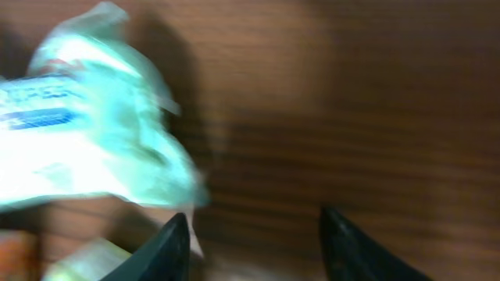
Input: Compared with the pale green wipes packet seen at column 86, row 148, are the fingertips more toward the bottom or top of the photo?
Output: bottom
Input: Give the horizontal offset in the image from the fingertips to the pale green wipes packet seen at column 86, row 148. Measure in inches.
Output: left 1.9
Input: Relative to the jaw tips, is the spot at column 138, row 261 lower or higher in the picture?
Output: lower
